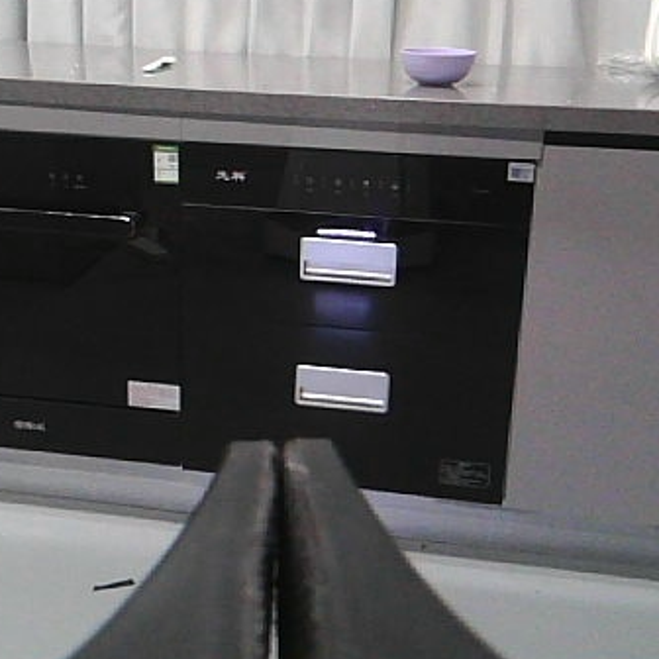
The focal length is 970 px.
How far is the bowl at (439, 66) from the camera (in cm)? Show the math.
True span ≈ 11.1 cm
Edge pixels: (405, 66), (471, 66)
Span in the image = 471 − 405 = 66 px
Distance from the camera = focal length × true span ÷ span in the image = 970 × 11.1 ÷ 66 = 163.1 cm
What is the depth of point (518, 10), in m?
2.060
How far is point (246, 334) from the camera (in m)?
1.691
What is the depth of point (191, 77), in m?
1.718
